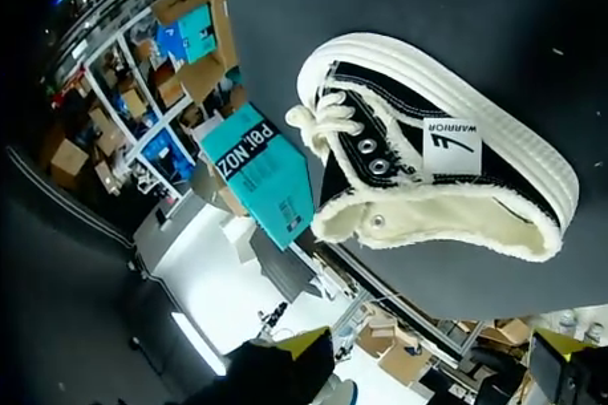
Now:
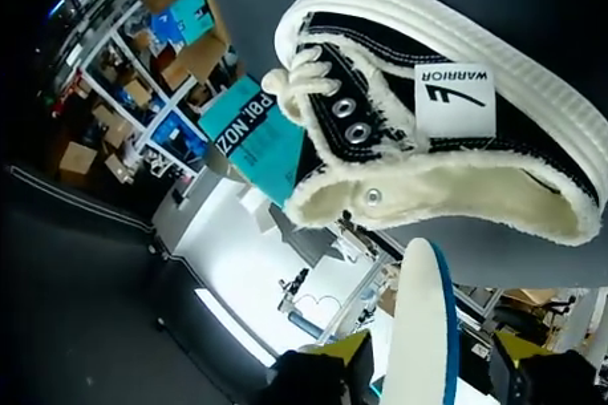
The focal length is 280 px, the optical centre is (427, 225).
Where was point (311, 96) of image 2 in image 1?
[339, 133]
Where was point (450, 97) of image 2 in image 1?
[449, 144]
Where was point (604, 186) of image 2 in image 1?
[564, 212]
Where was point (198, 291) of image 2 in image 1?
[174, 315]
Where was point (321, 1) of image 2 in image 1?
[345, 53]
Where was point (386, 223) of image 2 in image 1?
[389, 244]
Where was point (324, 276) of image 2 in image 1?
[302, 311]
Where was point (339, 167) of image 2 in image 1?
[365, 191]
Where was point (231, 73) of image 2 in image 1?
[225, 99]
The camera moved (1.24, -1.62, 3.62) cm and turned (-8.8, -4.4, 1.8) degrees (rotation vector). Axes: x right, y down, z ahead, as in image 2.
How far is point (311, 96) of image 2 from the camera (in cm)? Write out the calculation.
In image 1: (339, 133)
Lens distortion: too large to triangulate
Depth by eye ~ 12.0 cm
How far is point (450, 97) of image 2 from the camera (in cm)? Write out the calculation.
In image 1: (449, 144)
Lens distortion: too large to triangulate
Depth by eye ~ 10.7 cm
